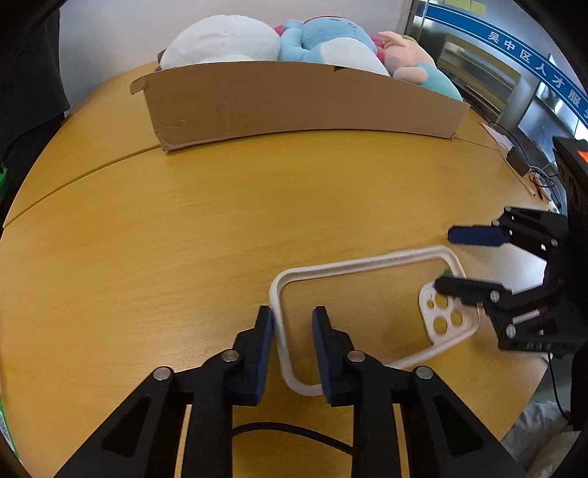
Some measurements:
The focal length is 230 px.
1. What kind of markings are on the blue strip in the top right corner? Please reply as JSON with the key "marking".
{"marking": "white Chinese characters"}
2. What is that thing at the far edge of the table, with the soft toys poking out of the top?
A cardboard box
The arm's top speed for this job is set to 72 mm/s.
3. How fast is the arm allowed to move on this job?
The arm may move at up to 72 mm/s.
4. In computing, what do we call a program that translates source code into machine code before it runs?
A compiler
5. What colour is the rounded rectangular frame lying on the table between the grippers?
The frame is white.
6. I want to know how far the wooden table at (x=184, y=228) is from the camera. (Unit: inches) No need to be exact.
6 inches
